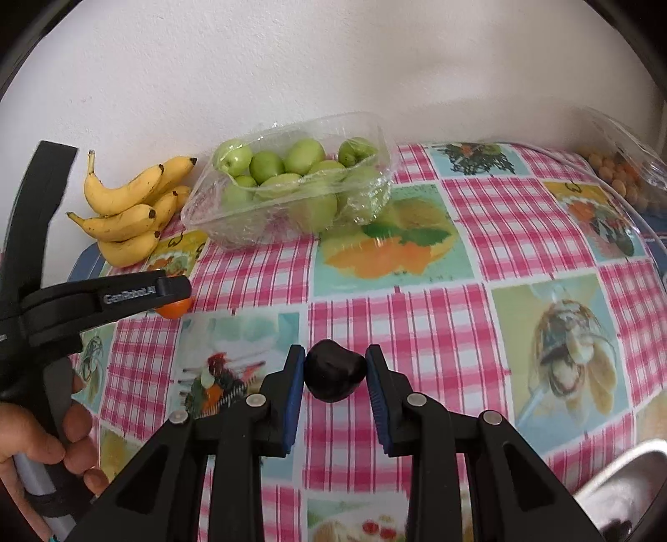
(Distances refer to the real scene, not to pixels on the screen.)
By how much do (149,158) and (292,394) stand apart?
0.381 meters

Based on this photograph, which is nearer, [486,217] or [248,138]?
[486,217]

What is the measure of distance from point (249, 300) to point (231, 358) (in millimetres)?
47

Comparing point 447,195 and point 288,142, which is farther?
point 288,142

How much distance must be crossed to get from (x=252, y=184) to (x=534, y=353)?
0.930ft

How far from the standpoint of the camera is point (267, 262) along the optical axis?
0.210 m

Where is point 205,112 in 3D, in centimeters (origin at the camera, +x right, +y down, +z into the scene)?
(-15.5, -21.3, 23.0)

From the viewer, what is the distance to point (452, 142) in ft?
0.820

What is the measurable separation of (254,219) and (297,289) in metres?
0.065

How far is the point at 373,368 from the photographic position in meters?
0.100

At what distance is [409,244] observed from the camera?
0.608 ft

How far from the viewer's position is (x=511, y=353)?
126 mm

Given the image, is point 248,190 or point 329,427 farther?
point 248,190

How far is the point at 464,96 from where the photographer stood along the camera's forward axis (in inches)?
7.99

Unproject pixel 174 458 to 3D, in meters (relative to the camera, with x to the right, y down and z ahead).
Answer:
(-0.042, 0.046, 0.047)

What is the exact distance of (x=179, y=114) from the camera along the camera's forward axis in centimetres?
22.5

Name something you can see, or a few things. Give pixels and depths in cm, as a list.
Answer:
- dark glossy fruit [336, 370]: 11.0 cm

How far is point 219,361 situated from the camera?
172mm
